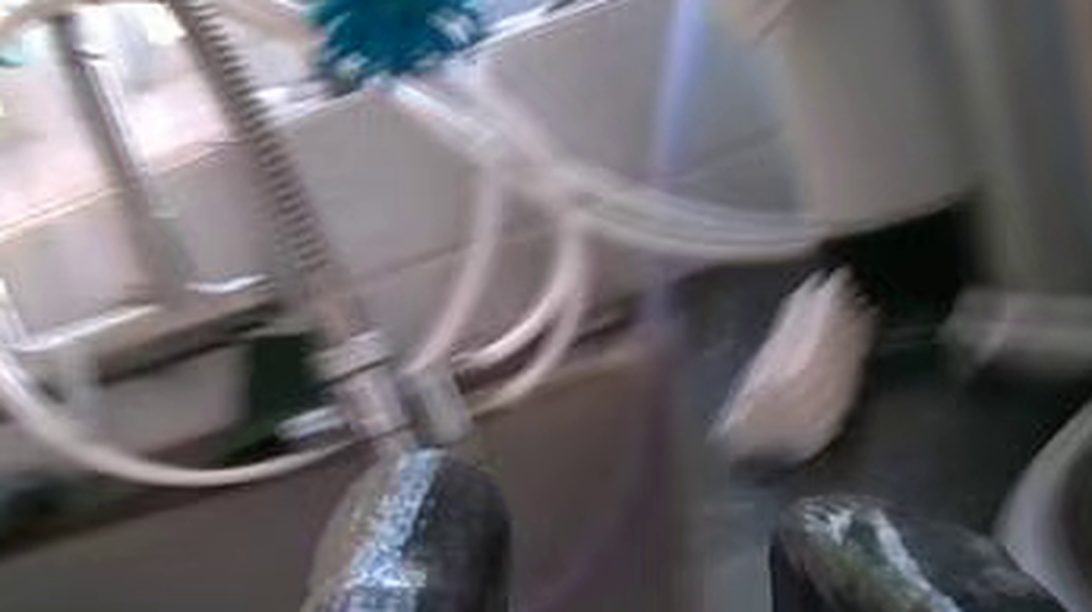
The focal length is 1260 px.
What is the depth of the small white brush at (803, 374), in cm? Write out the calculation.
True size ≈ 3.2 cm
Opposite edges: (761, 351), (852, 402)
Size in the image = √((852 − 761)² + (402 − 351)²) = 104 px
Depth = focal length × true size / size in the image = 1260 × 3.2 / 104 = 38.8 cm
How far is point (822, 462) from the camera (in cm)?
33.9
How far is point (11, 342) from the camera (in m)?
0.574
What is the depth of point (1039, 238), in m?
0.309
